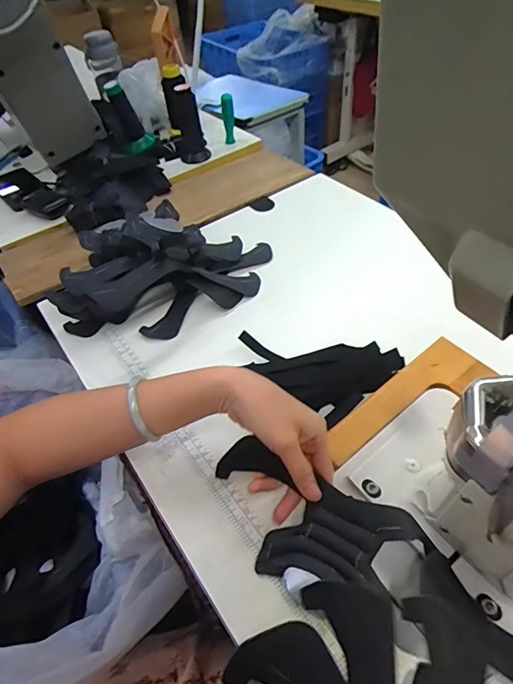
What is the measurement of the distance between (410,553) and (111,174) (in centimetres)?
78.3

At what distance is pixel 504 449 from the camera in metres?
0.21

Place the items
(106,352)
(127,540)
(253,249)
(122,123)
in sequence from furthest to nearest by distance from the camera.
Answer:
(122,123) → (253,249) → (106,352) → (127,540)

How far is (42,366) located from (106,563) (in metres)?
0.33

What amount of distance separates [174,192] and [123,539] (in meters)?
0.59

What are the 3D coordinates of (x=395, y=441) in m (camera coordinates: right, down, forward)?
(0.132, 0.095, 0.403)

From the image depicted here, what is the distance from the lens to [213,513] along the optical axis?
0.39 m

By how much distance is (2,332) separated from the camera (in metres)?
1.04

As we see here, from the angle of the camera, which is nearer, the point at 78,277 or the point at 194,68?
the point at 78,277

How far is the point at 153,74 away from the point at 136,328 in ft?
2.38

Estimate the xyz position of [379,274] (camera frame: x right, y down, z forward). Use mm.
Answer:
(196, -107, 677)

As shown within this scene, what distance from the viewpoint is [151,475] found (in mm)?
410

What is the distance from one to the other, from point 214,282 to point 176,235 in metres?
0.08

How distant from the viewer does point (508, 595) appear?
0.31m

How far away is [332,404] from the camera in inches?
17.68

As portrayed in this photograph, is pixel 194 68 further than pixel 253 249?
Yes

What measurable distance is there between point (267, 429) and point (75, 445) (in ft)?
0.53

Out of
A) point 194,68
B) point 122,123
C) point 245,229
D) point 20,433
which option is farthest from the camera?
point 194,68

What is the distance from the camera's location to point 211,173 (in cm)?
84.8

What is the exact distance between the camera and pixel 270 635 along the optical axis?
201mm

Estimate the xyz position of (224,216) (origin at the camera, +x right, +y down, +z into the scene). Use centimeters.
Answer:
(-5.5, -21.8, 73.8)

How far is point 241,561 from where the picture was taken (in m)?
0.36

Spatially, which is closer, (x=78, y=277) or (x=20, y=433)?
(x=20, y=433)
